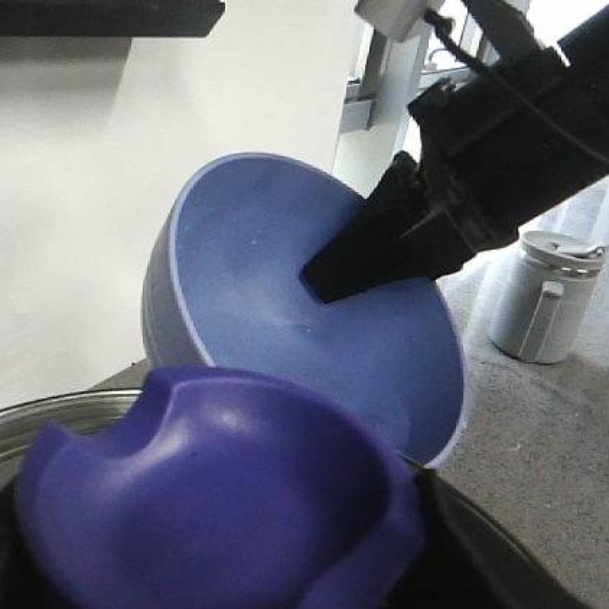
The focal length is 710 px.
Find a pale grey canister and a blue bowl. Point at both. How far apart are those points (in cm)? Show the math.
Pale grey canister: pixel (551, 274), depth ≈ 73.0 cm
Blue bowl: pixel (227, 302), depth ≈ 32.5 cm
Difference across the image ≈ 33.1 cm
Depth difference = 73.0 - 32.5 = 40.5 cm
Straight-line distance = sqrt(difference across the image^2 + depth difference^2) = sqrt(33.1^2 + 40.5^2) = 52.3 cm
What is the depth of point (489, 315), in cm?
86.6
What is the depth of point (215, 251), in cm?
31.9
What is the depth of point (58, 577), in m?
0.087
